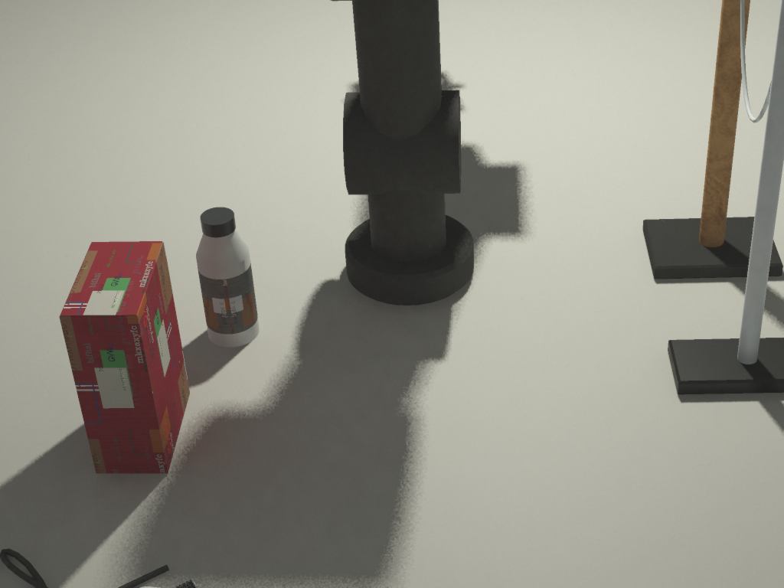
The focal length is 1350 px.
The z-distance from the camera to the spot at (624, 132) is 1.54m.
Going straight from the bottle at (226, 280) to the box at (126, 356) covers 0.18m.
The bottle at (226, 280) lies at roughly 1.20m from the camera.
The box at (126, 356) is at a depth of 1.03m.
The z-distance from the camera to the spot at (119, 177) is 1.51m.
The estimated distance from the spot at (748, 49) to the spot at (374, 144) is 0.70m.
